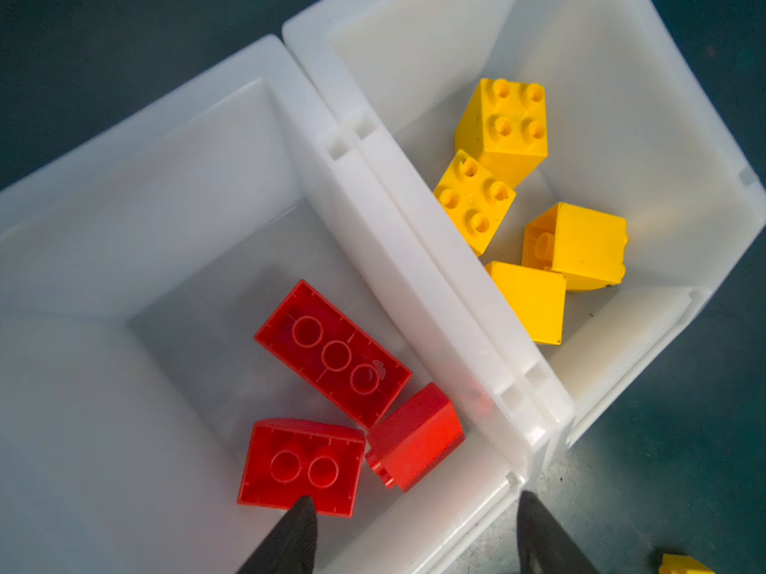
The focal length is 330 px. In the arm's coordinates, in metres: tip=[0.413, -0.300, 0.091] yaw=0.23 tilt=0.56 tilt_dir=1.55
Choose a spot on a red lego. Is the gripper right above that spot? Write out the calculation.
Red lego: pixel (309, 334)
Where the gripper would land: (394, 440)
Offset right in the picture ≈ -0.038 m
Offset up in the picture ≈ 0.044 m
Picture right, in the arm's axes = (cos(yaw), sin(yaw)) = (cos(0.23), sin(0.23)) = (0.974, 0.228)
Picture up, in the arm's axes = (-sin(yaw), cos(yaw)) = (-0.228, 0.974)
Move = offset right × picture right + offset up × picture up = -0.038 × (0.974, 0.228) + 0.044 × (-0.228, 0.974) = (-0.047, 0.034) m
New position = tip + move = (0.413, -0.300) + (-0.047, 0.034) = (0.366, -0.266) m
Length of the move = √((-0.047)² + 0.034²) = 0.058 m
Lined up (within 0.02 m)? 0.058 ≥ 0.02, so no
